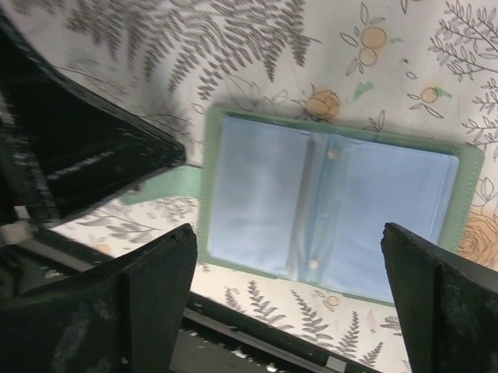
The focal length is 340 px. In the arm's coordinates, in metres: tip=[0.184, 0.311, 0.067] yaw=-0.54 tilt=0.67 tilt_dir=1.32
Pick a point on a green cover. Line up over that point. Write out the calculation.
Green cover: at (179, 179)
Where the gripper would land: (310, 200)
Gap right in the picture ~ -0.089 m
Gap up in the picture ~ 0.008 m
Picture right, in the arm's axes = (cos(yaw), sin(yaw)) = (cos(-0.54), sin(-0.54)) = (0.858, -0.514)
Picture up, in the arm's axes = (-sin(yaw), cos(yaw)) = (0.514, 0.858)
Move = gap right * picture right + gap up * picture up = -0.089 * (0.858, -0.514) + 0.008 * (0.514, 0.858) = (-0.072, 0.053) m
Target = tip + move = (0.184, 0.311) + (-0.072, 0.053) = (0.112, 0.364) m
Length of the move = sqrt((-0.072)**2 + 0.053**2) = 0.089 m
Lined up before moving (within 0.02 m)? 0.089 >= 0.02, so no
